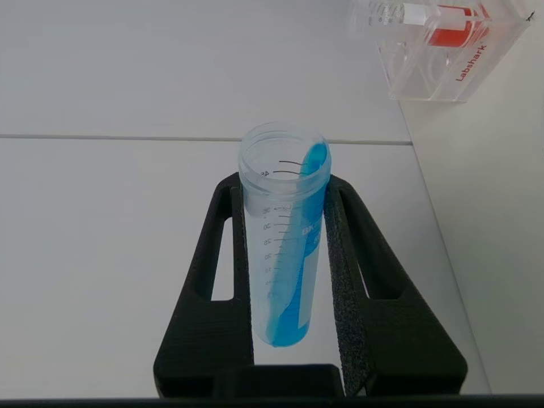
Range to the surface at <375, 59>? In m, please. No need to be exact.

0.51 metres from the camera.

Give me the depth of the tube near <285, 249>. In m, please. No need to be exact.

It's about 0.13 metres away.

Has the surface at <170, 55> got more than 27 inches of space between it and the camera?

No

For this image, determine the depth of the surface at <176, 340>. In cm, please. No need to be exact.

7 centimetres from the camera.

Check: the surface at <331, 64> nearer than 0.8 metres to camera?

Yes

